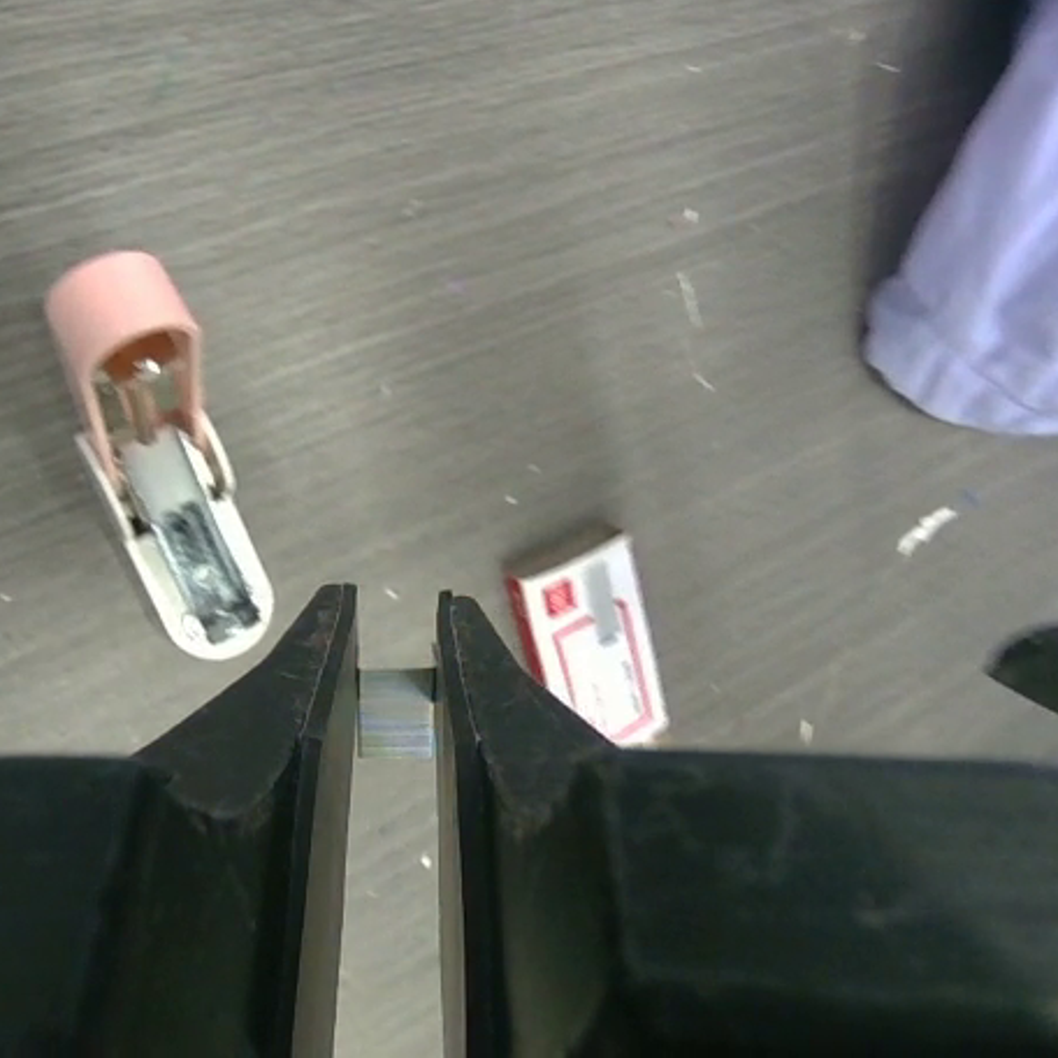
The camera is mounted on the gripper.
Is the stapler @ (x=156, y=465)'s width under 3.9 cm?
Yes
Estimate the distance that separates the box @ (x=574, y=595) and the lavender cloth @ (x=1008, y=321). Give it in cm. Answer in a sentence.
The distance of the box @ (x=574, y=595) from the lavender cloth @ (x=1008, y=321) is about 17.0 cm.
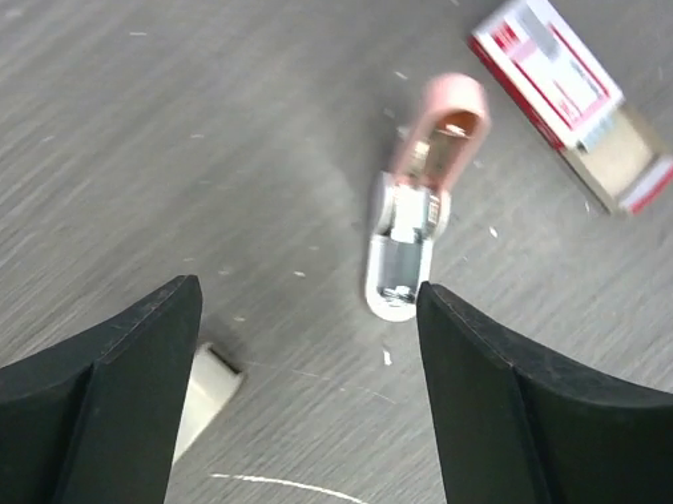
Is the box @ (x=528, y=47)'s width under 2 cm?
No
Estimate the distance that separates the stapler @ (x=436, y=148) and the box @ (x=528, y=47). Give it in cm. Answer in a sentence.
The distance of the stapler @ (x=436, y=148) from the box @ (x=528, y=47) is about 8.5 cm.
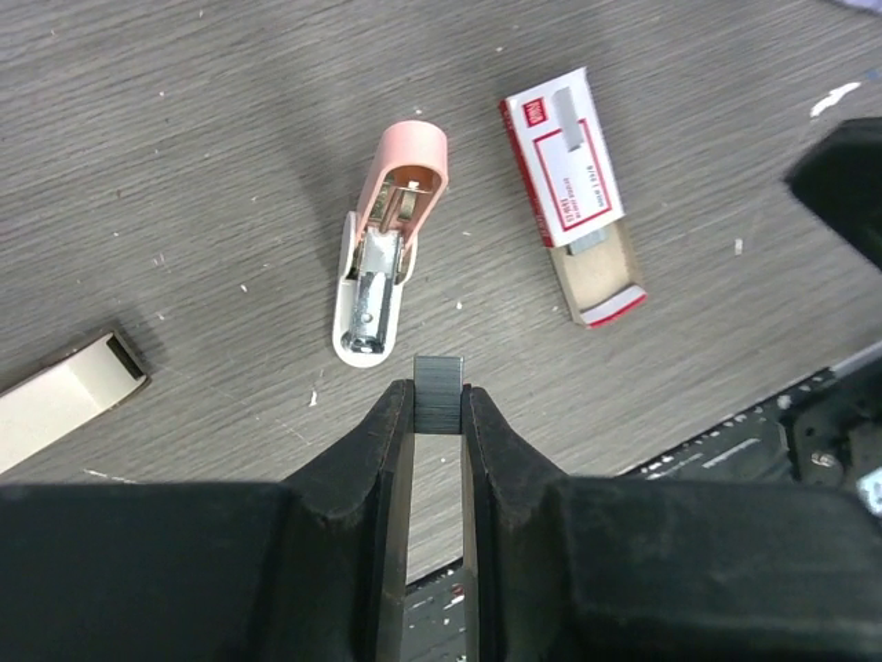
Estimate the distance that separates the box @ (x=553, y=124) and the small pink stapler @ (x=405, y=185). Give it in cm. Answer in a sentence.
The distance of the box @ (x=553, y=124) from the small pink stapler @ (x=405, y=185) is about 9.5 cm.
